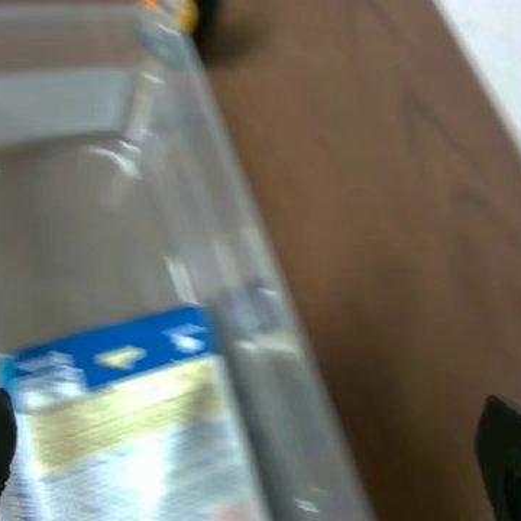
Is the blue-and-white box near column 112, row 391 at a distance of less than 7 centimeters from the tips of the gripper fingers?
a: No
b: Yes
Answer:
a: No
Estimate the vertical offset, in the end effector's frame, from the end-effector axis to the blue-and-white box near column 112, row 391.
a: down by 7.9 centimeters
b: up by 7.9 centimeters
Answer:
a: down by 7.9 centimeters
